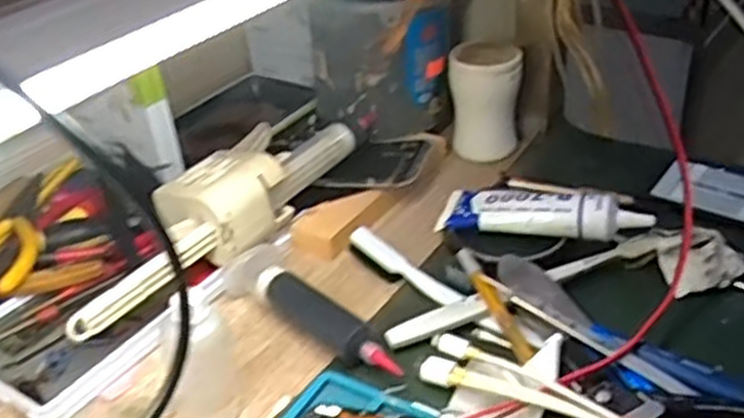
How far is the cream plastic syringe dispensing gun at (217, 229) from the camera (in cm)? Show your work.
Edges: (65, 323), (357, 143)
Actual size: about 22.3 cm
Size in pixels = sqrt((357 - 65)^2 + (323 - 143)^2) = 343 px
Focal length: about 790 px
Depth = focal length * actual size / size in pixels = 790 * 22.3 / 343 = 51.4 cm
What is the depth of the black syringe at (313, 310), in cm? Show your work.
Edges: (226, 266), (404, 371)
Actual size: about 12.1 cm
Size in pixels = sqrt((404 - 226)^2 + (371 - 266)^2) = 207 px
Depth = focal length * actual size / size in pixels = 790 * 12.1 / 207 = 46.2 cm
